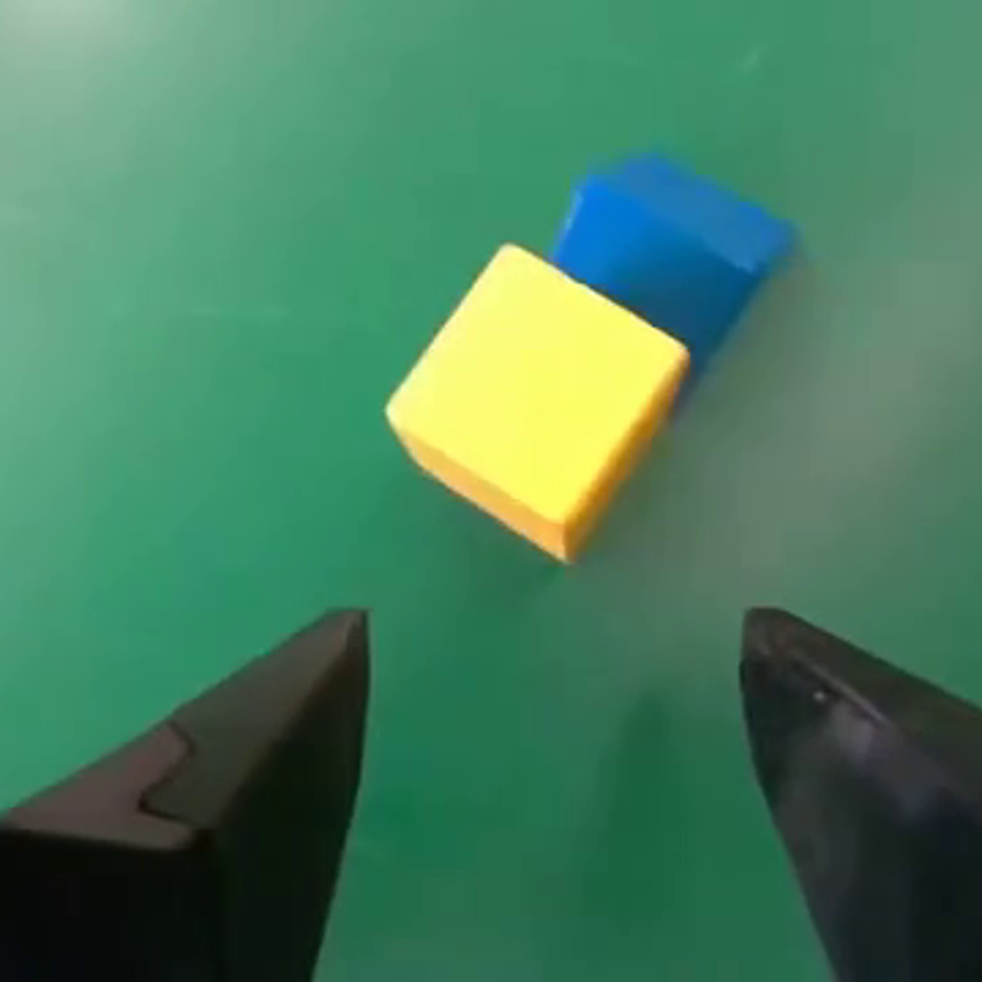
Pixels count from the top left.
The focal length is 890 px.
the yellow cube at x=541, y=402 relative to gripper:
Left by 0.1 inches, up by 1.1 inches and forward by 0.7 inches.
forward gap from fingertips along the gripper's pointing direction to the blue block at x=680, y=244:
2.0 inches.
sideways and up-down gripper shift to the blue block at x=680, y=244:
Right by 0.8 inches and up by 1.8 inches.
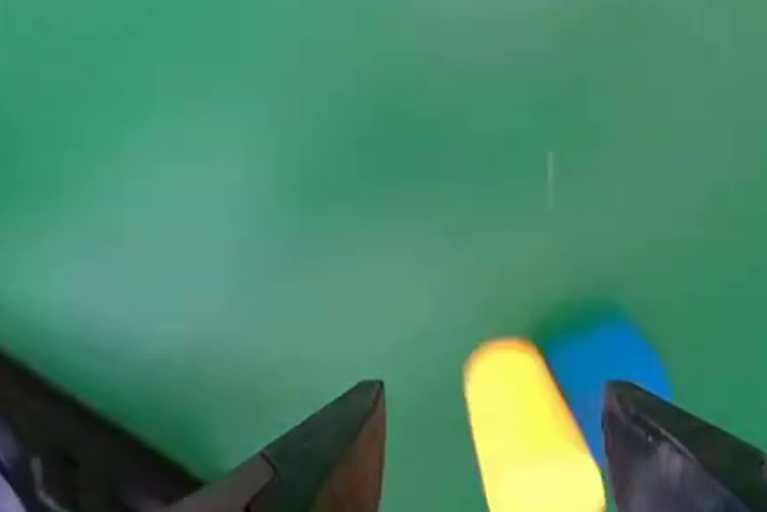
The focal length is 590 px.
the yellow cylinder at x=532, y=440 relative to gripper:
Right by 0.4 inches, down by 1.1 inches and forward by 1.2 inches.
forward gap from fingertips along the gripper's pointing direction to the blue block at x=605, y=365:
2.7 inches.
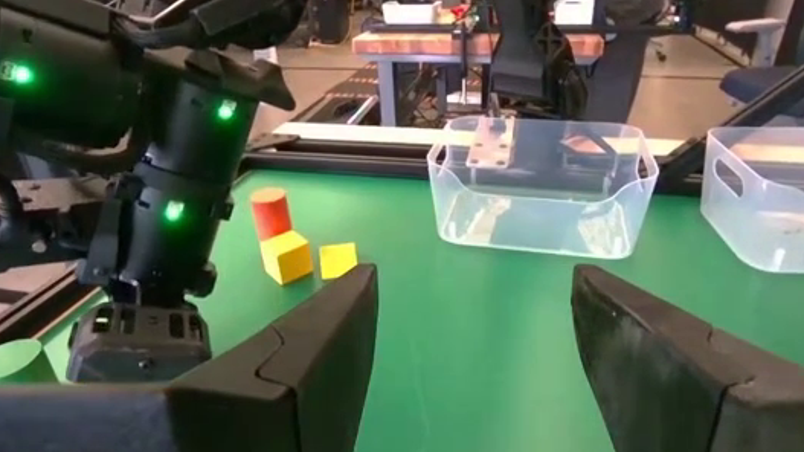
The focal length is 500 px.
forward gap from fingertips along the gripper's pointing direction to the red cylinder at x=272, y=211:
11.4 inches.
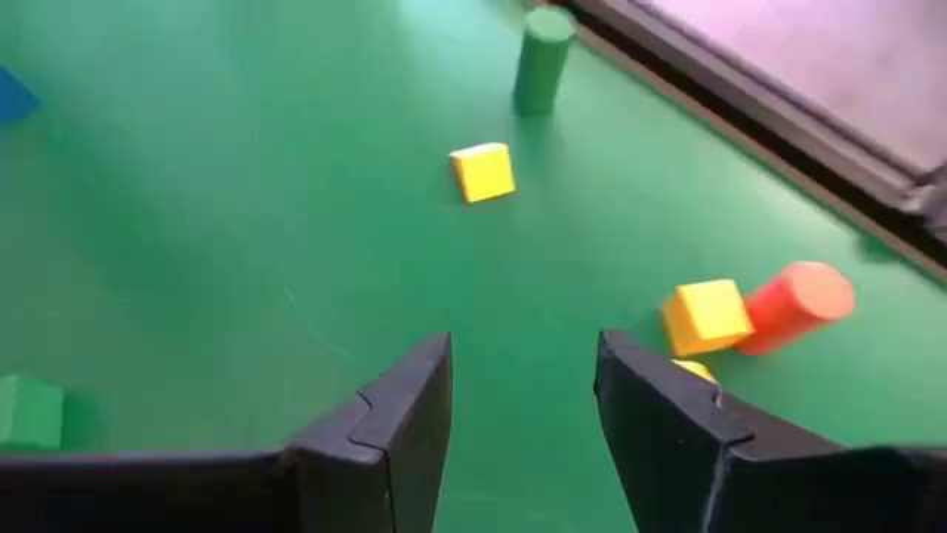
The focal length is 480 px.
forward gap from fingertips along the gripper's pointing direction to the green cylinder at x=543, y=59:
8.8 inches.
